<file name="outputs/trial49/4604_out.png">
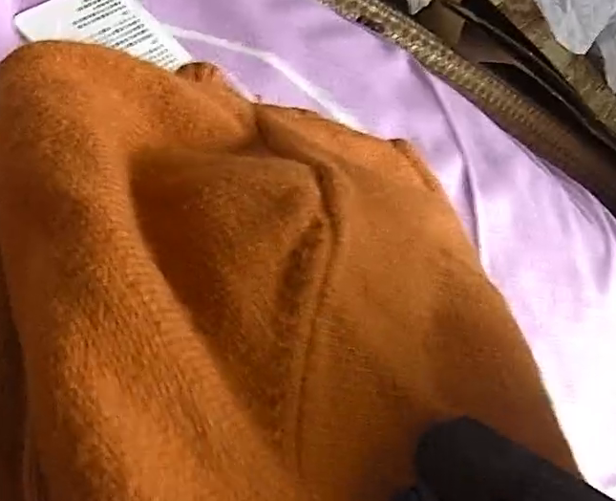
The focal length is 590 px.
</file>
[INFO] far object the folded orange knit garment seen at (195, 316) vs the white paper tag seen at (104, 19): The white paper tag
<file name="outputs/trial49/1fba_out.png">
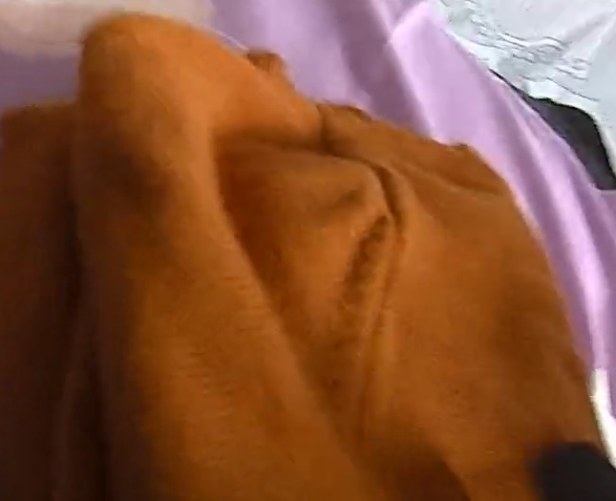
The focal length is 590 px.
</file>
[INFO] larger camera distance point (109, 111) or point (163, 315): Point (109, 111)
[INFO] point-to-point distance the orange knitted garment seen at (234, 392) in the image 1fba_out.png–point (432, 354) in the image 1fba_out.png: 53mm
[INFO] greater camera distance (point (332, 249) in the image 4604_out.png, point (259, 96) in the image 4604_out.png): Point (259, 96) in the image 4604_out.png
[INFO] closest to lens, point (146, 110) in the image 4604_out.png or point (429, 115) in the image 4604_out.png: Point (146, 110) in the image 4604_out.png
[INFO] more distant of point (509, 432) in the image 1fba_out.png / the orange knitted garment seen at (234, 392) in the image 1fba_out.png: Point (509, 432) in the image 1fba_out.png
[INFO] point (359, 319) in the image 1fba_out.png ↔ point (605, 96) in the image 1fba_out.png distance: 544mm
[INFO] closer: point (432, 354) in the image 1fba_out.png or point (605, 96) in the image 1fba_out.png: Point (432, 354) in the image 1fba_out.png
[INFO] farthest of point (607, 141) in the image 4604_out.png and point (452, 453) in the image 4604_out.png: Point (607, 141) in the image 4604_out.png
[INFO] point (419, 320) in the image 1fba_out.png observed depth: 116mm
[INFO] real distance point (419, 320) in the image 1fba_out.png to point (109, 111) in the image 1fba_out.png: 71mm
